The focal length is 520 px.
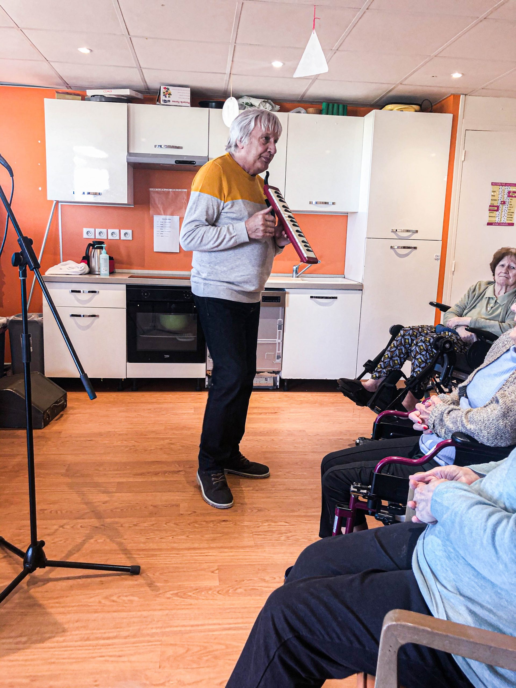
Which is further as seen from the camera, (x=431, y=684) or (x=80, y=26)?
(x=80, y=26)

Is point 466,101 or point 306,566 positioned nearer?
point 306,566

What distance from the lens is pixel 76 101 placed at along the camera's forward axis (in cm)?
379

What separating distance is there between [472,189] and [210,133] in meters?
2.07

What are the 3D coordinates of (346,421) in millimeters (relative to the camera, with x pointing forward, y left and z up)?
(3369, -572, -499)

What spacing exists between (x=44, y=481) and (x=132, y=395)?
57.3 inches

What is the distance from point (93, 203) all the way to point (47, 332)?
1.12m

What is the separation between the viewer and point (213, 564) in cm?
180

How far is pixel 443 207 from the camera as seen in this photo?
405 centimetres

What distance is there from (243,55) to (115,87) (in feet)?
4.14

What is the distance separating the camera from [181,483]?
240 centimetres

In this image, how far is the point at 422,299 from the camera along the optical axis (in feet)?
13.6

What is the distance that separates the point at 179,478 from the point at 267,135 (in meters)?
1.57

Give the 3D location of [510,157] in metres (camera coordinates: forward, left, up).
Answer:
(4.02, -1.94, 1.44)

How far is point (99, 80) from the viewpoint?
151 inches

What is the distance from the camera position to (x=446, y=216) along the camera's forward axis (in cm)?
415

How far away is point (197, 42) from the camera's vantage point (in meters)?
3.05

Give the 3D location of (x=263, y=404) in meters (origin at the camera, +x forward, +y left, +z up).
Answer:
(3.66, -0.04, -0.42)

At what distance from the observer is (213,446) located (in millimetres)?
2262

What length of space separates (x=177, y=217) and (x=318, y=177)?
120 cm

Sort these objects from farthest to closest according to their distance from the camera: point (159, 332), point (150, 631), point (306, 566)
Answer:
point (159, 332) > point (150, 631) > point (306, 566)

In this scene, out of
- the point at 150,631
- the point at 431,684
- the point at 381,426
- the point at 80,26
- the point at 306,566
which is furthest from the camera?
the point at 80,26

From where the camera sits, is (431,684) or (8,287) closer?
(431,684)
